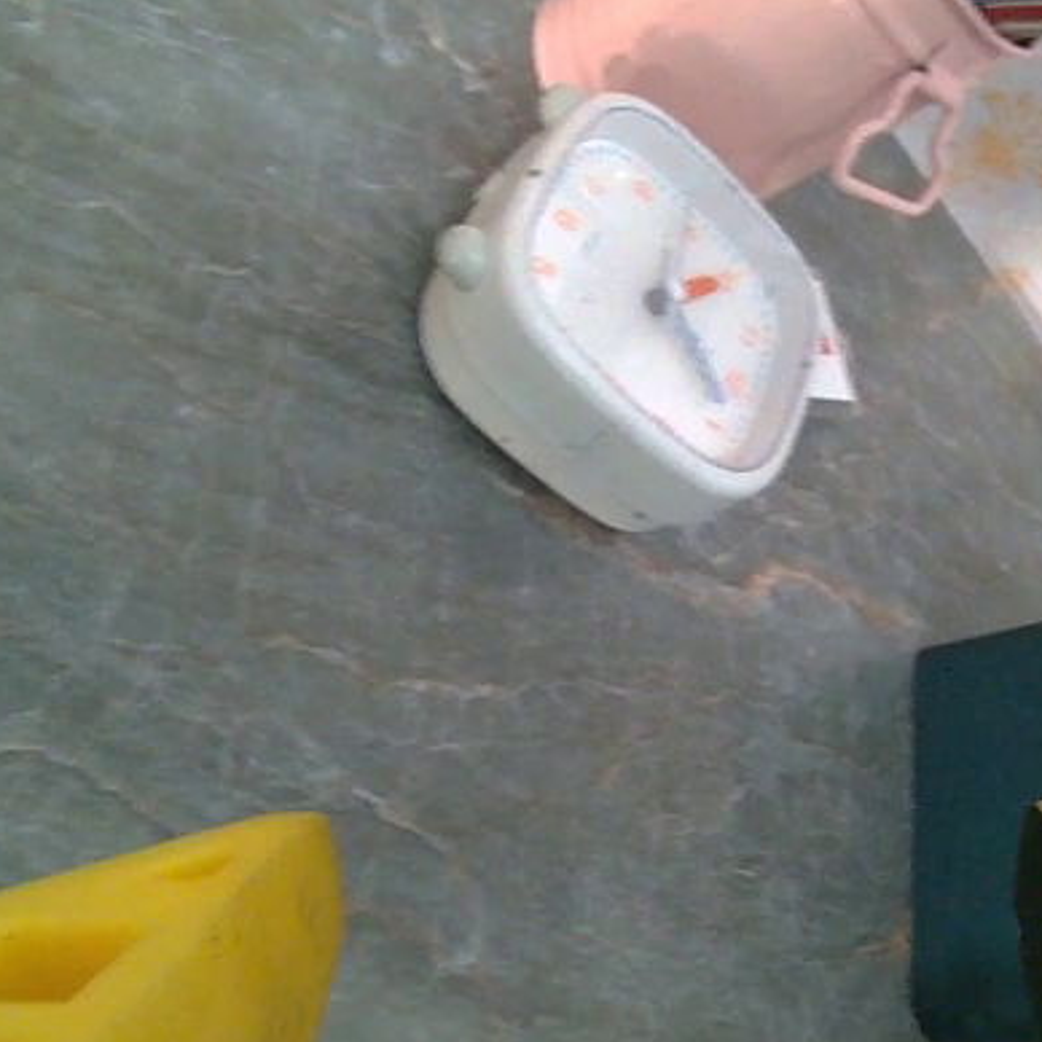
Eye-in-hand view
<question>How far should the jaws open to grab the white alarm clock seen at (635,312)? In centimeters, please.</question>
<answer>Around 9.3 centimeters, I'd say.</answer>
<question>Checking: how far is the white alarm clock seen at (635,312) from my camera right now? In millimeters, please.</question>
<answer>Depth: 246 millimeters.</answer>
